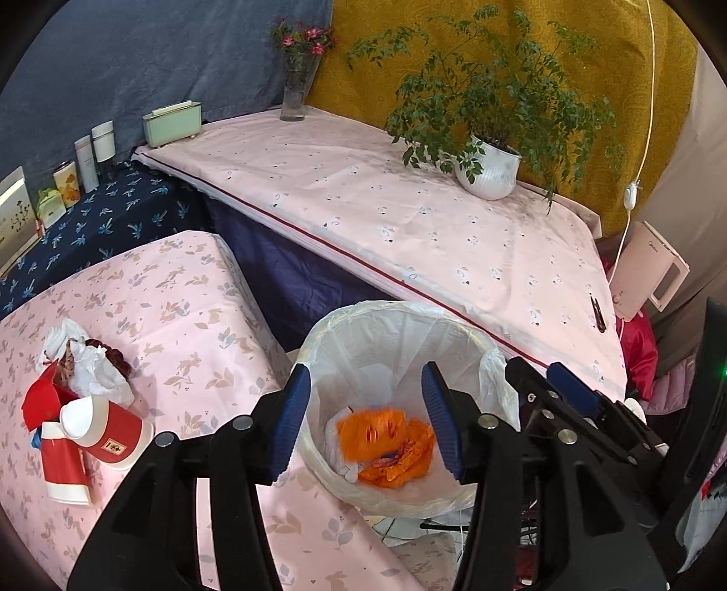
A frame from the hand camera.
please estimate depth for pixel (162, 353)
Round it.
Pixel (162, 353) sits 26 cm from the camera.
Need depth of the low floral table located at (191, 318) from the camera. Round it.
Looking through the camera, the low floral table located at (191, 318) is about 29 cm away.
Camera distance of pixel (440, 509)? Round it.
Pixel (440, 509) is at a depth of 18 cm.
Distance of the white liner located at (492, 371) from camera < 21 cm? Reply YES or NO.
NO
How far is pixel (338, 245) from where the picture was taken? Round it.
Along the camera's viewing axis, pixel (338, 245) is 39 cm out.
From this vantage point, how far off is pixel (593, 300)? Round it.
The camera sees pixel (593, 300) at a depth of 43 cm.
